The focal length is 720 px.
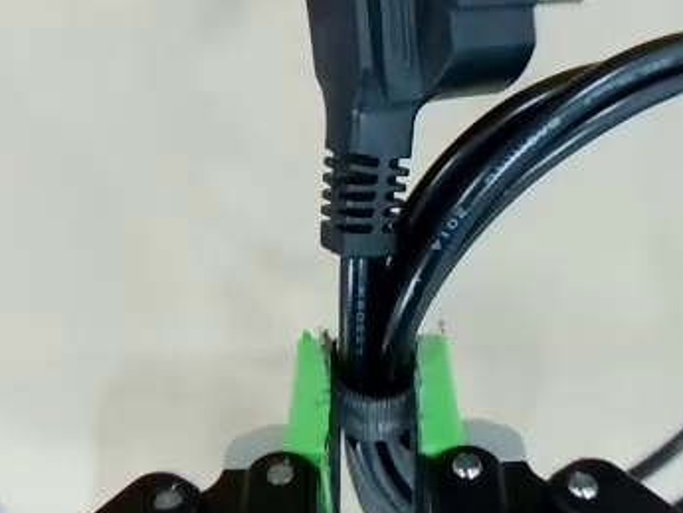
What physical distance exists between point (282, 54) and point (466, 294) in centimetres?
14.5

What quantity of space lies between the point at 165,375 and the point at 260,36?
0.617ft

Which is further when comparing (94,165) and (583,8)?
(94,165)

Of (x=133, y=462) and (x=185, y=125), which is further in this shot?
(x=133, y=462)

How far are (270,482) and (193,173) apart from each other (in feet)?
0.799

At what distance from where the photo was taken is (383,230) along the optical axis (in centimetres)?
13.3

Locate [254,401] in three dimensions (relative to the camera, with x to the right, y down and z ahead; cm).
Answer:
(-4.7, 7.8, 38.3)

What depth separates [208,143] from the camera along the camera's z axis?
32.3 cm

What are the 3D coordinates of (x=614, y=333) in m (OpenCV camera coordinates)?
(0.141, 0.042, 0.354)

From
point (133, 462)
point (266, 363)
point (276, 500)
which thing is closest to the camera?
point (276, 500)

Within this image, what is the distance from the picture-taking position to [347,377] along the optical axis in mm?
147

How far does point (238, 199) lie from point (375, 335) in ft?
0.668

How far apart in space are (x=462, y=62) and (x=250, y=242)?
0.239 meters

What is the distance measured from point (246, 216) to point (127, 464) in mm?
182

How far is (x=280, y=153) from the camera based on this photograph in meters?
0.324

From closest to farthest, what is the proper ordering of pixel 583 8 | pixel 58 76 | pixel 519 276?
pixel 583 8 → pixel 58 76 → pixel 519 276

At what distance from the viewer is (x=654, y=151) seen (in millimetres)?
312

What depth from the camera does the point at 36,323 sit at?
1.221 feet

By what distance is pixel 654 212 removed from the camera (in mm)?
325

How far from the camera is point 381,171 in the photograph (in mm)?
127

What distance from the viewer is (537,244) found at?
0.335 m

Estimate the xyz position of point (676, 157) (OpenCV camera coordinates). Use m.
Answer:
(0.158, -0.045, 0.313)

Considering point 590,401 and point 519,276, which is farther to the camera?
point 590,401
